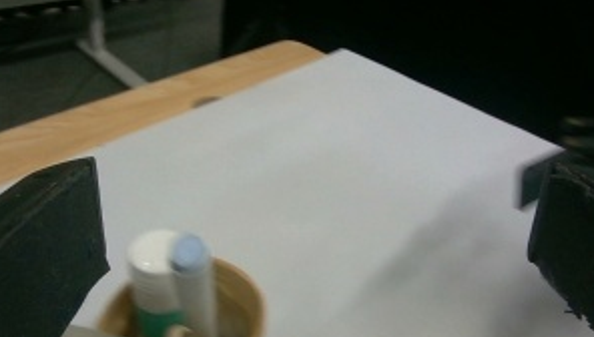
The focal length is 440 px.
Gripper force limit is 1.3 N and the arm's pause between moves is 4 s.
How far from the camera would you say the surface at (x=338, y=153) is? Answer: Looks like 440 mm.
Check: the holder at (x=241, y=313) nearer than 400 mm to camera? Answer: Yes
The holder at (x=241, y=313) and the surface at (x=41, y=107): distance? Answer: Around 1512 mm.
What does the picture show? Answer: A blurry close-up shows a round container holding a white-and-green item and a pale blue-capped item, by a large white sheet on a wooden table, with dark gripper fingers at the sides.
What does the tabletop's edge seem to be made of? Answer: Light-coloured wood.
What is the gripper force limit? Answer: The gripper force limit is 1.3 N.
